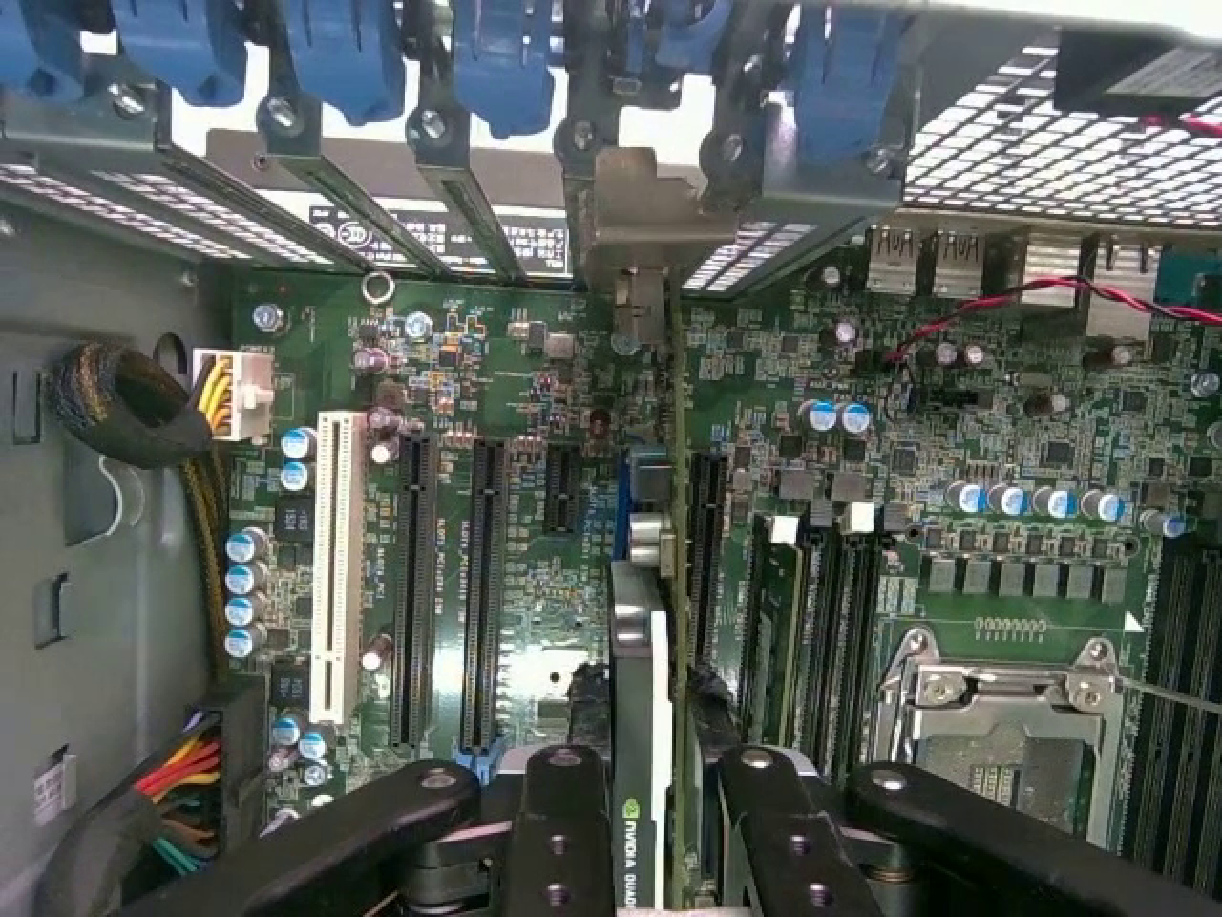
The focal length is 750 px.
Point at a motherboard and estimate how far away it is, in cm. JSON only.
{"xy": [927, 533], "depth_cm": 22.0}
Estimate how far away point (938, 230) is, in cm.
19.2
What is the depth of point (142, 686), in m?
0.189
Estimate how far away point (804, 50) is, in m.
0.089
